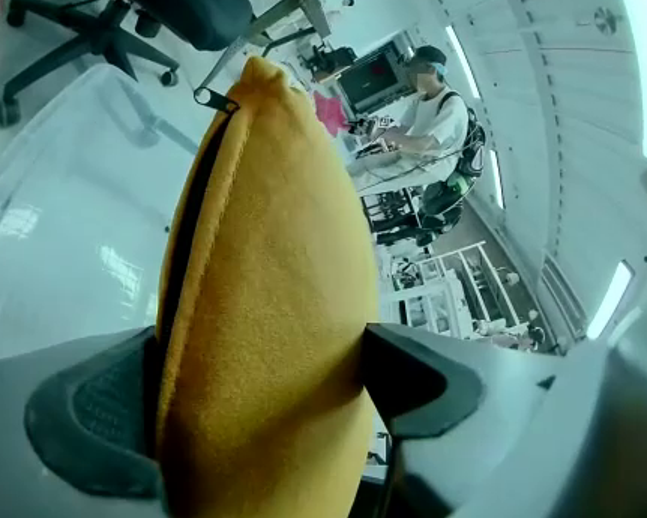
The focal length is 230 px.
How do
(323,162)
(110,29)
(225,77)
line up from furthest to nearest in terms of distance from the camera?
(225,77)
(110,29)
(323,162)

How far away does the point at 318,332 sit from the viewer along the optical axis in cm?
9.4

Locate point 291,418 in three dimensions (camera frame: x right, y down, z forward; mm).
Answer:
(-10, 66, 87)

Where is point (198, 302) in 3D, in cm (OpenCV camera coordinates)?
(-4.4, 1.7, 7.5)

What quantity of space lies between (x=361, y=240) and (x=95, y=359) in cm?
11.7

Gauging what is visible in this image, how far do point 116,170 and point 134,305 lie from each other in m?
0.349

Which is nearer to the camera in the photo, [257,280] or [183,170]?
[257,280]

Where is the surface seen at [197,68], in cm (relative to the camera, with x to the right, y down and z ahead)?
(-57.3, -92.3, 74.1)

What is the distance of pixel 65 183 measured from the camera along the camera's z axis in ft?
0.879

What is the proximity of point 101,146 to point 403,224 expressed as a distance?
3.866 metres

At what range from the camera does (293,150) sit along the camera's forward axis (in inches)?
3.49

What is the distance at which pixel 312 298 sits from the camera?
0.304ft

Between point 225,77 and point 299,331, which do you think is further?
point 225,77

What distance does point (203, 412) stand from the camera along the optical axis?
0.239ft

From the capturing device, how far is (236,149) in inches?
3.13

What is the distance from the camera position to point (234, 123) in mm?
79

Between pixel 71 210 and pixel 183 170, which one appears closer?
pixel 71 210

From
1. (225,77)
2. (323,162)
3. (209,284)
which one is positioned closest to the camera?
(209,284)

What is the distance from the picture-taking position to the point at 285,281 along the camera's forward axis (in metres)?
0.087

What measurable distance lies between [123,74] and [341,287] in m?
0.456

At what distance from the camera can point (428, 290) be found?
205.5 centimetres

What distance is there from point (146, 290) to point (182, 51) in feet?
3.623
